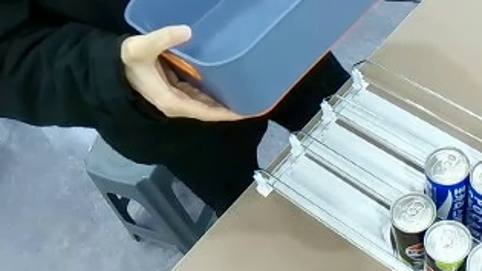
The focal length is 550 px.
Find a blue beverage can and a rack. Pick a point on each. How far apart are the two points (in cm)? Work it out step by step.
Blue beverage can: pixel (447, 164), depth: about 60.0 cm
Rack: pixel (361, 152), depth: about 79.4 cm
Difference in the image plane: about 7.4 cm
Depth difference = 79.4 - 60.0 = 19.4 cm
Total distance = sqrt(difference in the image plane^2 + depth difference^2) = sqrt(7.4^2 + 19.4^2) = 20.8 cm
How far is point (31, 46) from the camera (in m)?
0.624
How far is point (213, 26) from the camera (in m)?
0.661
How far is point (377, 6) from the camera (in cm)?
220.3
